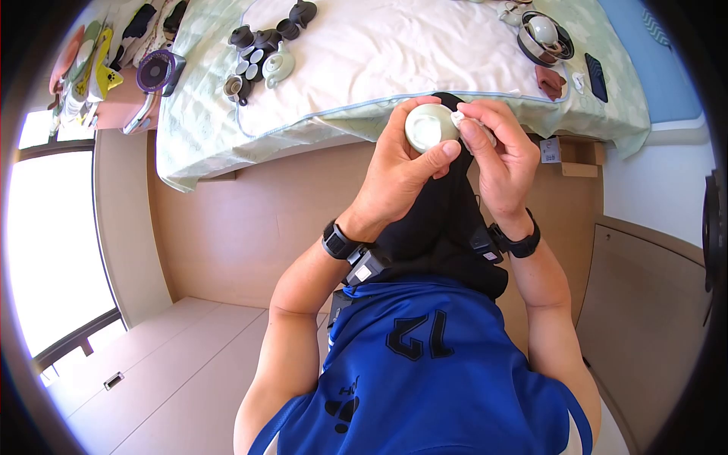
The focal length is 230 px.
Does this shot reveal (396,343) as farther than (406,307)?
No

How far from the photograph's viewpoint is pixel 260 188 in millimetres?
1122

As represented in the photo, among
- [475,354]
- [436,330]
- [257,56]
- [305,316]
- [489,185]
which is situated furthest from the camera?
[257,56]

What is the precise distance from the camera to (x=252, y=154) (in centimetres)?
63.8

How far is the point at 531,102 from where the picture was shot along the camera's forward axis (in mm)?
412

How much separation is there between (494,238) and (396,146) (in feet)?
0.588

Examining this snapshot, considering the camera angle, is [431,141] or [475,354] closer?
[431,141]

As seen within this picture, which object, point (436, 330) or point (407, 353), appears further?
point (436, 330)

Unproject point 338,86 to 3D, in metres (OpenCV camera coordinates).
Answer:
(-0.066, -0.330, 0.472)

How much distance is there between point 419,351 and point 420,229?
22.1cm

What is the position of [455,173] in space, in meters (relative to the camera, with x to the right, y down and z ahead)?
(0.172, -0.105, 0.421)

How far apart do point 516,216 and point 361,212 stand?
183 millimetres

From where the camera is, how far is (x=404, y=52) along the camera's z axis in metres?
0.430

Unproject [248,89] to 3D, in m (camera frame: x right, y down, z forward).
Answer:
(-0.320, -0.374, 0.491)

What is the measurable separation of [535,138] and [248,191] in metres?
1.526

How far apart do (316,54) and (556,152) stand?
102.0cm

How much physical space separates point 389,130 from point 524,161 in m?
0.147

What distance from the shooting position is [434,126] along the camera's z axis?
0.211 m

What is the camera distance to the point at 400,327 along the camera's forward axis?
29.8cm

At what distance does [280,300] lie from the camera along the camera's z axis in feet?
1.124

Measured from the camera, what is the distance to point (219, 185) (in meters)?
1.184

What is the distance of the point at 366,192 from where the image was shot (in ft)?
0.833

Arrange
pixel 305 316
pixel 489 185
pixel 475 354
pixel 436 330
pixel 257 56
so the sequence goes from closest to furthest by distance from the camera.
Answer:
pixel 489 185
pixel 475 354
pixel 436 330
pixel 305 316
pixel 257 56
